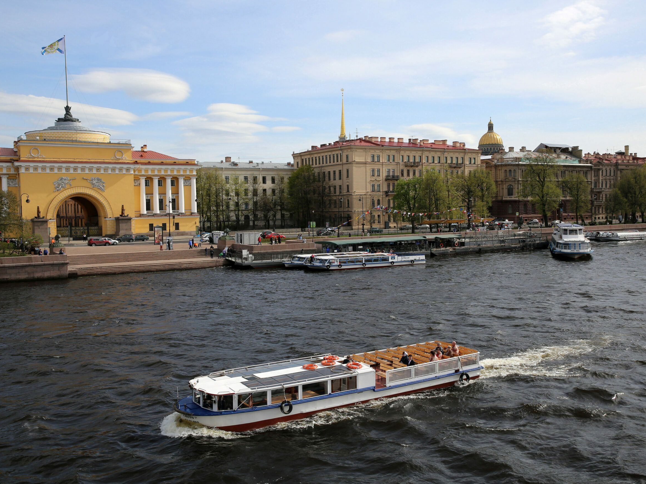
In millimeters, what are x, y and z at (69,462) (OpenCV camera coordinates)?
(-6863, 5988, 15447)

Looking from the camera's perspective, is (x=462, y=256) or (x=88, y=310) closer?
(x=88, y=310)

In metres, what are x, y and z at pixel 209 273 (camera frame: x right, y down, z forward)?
(-9.88, 2.76, 49.57)

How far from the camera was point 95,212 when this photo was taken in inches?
3095

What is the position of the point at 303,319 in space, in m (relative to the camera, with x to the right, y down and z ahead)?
(-1.05, 4.19, 30.97)

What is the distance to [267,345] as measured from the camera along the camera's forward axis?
25642mm

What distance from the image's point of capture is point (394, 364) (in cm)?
2003

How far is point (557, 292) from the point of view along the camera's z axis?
126 ft

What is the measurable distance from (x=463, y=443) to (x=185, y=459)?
7.87 metres

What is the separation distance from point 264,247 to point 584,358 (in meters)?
37.0

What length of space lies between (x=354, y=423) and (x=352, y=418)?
0.90 ft

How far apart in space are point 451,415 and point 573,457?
3.81 meters

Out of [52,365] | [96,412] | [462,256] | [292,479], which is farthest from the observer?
[462,256]

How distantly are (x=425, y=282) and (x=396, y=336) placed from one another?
57.6ft

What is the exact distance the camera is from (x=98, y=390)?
20355mm

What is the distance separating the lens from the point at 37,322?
98.9 feet

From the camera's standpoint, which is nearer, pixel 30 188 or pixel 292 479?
pixel 292 479

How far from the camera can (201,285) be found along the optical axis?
4280cm

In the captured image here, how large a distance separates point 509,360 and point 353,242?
39.3m

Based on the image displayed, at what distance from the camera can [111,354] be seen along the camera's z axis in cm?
2451

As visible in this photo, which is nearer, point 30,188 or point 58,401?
point 58,401

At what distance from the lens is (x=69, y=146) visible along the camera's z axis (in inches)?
2783

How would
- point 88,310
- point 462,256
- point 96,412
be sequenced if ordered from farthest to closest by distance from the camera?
point 462,256 → point 88,310 → point 96,412
